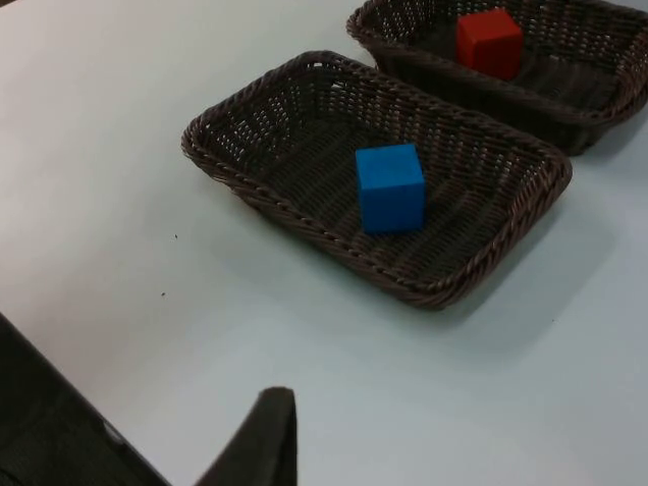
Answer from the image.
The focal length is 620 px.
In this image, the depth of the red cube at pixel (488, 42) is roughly 60.4 cm.
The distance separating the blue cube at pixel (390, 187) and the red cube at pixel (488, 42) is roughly 22.1 cm.
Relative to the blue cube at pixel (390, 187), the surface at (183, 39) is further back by 29.5 cm.
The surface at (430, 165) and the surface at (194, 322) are 25.3 cm apart.
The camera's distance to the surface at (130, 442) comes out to 41.5 cm.
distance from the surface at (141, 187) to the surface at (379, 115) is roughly 23.5 cm
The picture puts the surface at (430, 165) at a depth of 56.7 cm.
